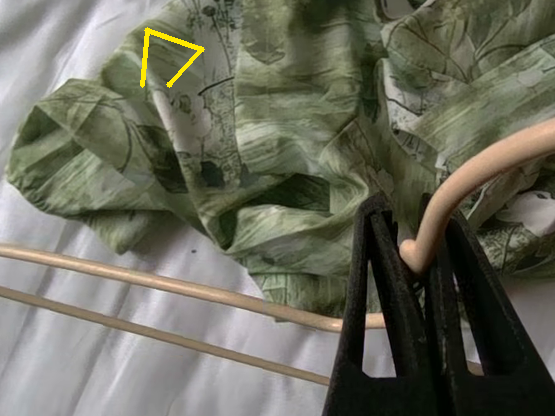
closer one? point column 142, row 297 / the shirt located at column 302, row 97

The shirt located at column 302, row 97

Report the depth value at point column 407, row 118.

Approx. 0.356 m

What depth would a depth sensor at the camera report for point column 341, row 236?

Approx. 0.369 m

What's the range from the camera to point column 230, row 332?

Approx. 0.433 m

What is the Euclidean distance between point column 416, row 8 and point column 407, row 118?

Approx. 0.072 m

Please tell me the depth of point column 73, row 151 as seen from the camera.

Approx. 0.398 m

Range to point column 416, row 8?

Approx. 0.347 m

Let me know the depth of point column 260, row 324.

Approx. 0.428 m

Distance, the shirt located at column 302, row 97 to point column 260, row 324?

Approx. 0.180 m

